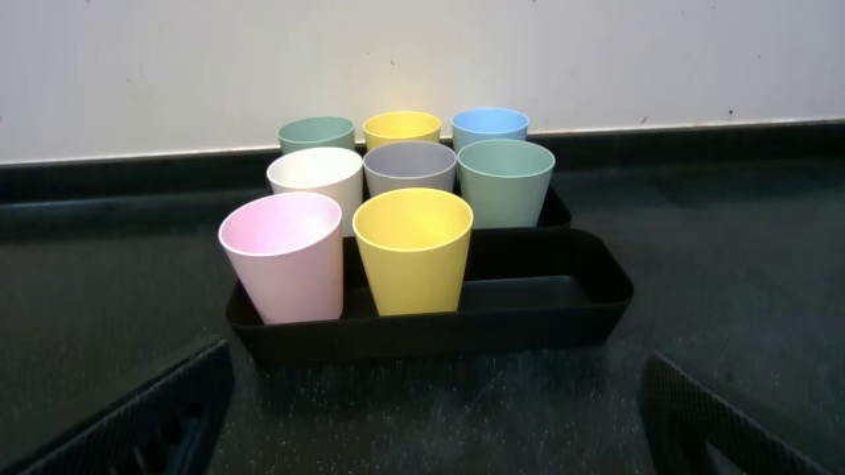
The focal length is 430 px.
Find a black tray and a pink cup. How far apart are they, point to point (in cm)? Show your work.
Black tray: at (555, 297), depth ≈ 33.0 cm
Pink cup: at (283, 257), depth ≈ 24.4 cm
Difference in the image plane ≈ 18.7 cm
Depth difference = 33.0 − 24.4 = 8.6 cm
Distance = √(difference in the image plane² + depth difference²) = √(18.7² + 8.6²) = 20.6 cm
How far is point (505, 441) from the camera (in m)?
0.235
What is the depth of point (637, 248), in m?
0.381
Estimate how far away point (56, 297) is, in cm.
35.8
